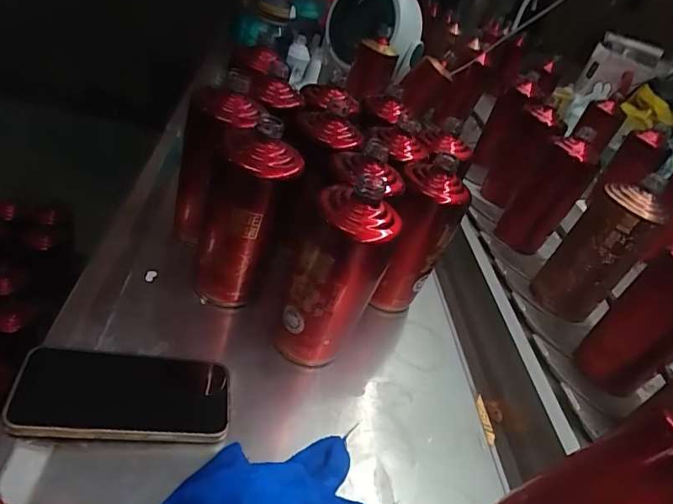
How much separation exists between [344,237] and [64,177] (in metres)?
1.63

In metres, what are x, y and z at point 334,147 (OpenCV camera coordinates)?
(-0.002, -0.111, 0.513)

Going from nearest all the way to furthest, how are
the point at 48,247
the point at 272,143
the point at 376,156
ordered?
the point at 272,143, the point at 376,156, the point at 48,247

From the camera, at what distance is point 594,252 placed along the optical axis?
1.855 ft

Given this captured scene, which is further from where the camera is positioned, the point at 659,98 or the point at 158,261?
the point at 659,98

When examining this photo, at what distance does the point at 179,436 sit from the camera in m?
0.36

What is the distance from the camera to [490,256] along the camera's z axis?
27.47 inches

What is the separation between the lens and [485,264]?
62.7cm

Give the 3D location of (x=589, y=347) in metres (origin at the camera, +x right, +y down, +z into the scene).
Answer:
(0.294, 0.111, 0.549)

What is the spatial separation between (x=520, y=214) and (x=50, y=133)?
1.59 m

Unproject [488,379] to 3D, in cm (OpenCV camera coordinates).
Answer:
(18.2, 15.3, 56.4)

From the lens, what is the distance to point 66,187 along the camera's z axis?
5.559 feet

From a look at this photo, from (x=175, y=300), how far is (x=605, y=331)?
0.47 m

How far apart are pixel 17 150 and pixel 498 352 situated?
5.889ft

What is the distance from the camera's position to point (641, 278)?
0.50 meters

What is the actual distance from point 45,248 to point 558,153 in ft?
3.18

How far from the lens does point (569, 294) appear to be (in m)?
0.61

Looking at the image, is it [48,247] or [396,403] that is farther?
[48,247]

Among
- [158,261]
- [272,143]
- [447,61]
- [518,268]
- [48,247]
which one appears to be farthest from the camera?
[48,247]

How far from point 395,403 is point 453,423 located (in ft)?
0.20

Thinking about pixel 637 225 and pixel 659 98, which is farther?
pixel 659 98

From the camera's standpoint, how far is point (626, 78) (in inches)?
48.73

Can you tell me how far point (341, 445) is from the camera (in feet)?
1.37
